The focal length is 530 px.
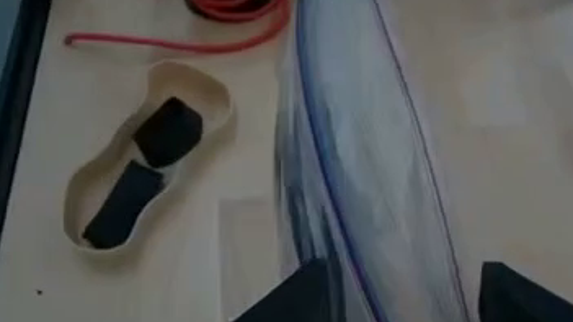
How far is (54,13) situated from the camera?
426 millimetres

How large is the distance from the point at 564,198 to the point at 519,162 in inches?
1.41

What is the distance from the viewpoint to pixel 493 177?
12.76 inches

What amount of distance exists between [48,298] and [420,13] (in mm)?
328

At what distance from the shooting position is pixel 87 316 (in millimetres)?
279

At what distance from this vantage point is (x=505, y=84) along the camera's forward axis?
1.229ft

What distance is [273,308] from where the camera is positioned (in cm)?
8.1

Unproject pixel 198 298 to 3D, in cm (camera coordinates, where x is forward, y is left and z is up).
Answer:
(28.2, 4.6, -7.2)

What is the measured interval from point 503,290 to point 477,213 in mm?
239

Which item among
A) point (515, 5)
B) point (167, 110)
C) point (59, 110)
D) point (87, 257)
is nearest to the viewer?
point (87, 257)

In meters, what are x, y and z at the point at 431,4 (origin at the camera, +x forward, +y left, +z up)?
(0.430, -0.119, 0.128)

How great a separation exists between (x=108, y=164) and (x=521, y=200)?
0.250 metres

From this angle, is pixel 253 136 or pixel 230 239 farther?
pixel 253 136

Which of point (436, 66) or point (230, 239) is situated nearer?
point (230, 239)

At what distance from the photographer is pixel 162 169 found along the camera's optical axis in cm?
32.3

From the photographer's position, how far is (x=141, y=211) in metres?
0.300

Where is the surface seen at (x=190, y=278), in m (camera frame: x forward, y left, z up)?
(0.290, 0.051, -0.063)

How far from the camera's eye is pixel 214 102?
356 mm

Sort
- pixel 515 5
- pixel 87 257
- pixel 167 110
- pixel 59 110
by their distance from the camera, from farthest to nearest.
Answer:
pixel 515 5 → pixel 59 110 → pixel 167 110 → pixel 87 257

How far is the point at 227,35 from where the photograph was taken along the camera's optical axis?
1.340 feet

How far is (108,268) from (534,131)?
0.281m

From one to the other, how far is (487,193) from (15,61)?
33.2cm

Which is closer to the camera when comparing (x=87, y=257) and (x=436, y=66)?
(x=87, y=257)
